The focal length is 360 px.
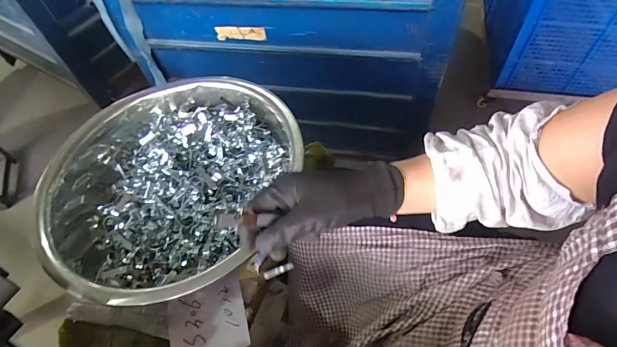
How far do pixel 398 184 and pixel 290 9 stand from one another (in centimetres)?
59.7

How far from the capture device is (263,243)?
336 millimetres

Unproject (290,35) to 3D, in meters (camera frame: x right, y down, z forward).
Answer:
(-0.044, -0.330, 0.861)

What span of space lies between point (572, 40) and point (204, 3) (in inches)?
47.29

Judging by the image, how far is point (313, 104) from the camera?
1.042 m

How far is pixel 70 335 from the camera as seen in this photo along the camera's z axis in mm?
518

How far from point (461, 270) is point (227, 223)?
30.2 cm

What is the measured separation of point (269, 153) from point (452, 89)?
1.469 m

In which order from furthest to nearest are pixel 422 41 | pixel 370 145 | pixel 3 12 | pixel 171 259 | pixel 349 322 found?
pixel 3 12 → pixel 370 145 → pixel 422 41 → pixel 349 322 → pixel 171 259

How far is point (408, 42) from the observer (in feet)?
2.688

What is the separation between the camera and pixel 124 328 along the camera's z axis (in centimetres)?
49.2

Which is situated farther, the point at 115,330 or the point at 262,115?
the point at 262,115

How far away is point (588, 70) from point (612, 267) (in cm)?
144.8

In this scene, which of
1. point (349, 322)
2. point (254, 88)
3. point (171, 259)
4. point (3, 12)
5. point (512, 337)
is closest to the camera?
point (512, 337)

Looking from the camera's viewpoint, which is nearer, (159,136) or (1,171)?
(159,136)

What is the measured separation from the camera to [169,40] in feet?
3.073

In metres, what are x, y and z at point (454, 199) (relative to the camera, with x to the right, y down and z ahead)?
(0.150, 0.026, 0.372)

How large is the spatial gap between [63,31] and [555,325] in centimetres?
160.3

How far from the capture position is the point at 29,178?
5.178 ft

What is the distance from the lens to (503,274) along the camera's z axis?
419 millimetres

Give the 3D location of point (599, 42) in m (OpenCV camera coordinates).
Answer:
(0.976, -0.440, 1.211)

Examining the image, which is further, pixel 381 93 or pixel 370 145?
pixel 370 145

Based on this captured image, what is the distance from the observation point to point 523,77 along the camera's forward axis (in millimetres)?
1378
